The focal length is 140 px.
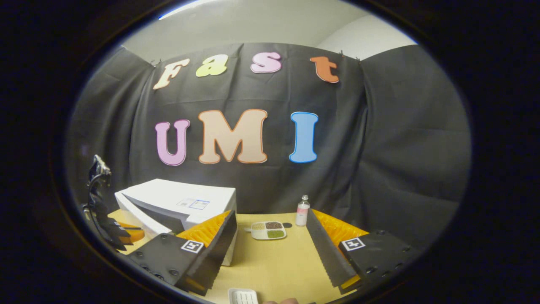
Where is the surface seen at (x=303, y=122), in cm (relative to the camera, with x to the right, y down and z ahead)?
(18.2, -20.4, 71.3)

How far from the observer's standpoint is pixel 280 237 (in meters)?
0.494

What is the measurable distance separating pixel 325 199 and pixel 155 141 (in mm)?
1188

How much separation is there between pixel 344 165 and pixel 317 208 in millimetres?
351

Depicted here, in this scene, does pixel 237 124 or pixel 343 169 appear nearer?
pixel 237 124

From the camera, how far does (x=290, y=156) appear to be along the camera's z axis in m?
0.721

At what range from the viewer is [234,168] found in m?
0.696

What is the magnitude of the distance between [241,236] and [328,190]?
587 mm

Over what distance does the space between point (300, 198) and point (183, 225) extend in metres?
0.633

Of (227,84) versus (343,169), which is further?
(343,169)

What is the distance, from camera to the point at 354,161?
0.754 m

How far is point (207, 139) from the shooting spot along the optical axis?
0.670 m

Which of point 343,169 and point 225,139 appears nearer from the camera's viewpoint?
point 225,139

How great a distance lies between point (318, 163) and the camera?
741 mm

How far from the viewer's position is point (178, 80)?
63.0cm

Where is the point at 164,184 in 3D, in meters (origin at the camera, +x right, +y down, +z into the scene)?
(-0.467, 0.147, 0.442)

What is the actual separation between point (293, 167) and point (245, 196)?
1.066ft

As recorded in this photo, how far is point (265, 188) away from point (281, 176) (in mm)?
112

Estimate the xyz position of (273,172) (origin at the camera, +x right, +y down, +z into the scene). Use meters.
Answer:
(0.012, 0.108, 0.718)

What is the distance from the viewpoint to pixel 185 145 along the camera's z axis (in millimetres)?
661

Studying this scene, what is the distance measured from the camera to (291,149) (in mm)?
721
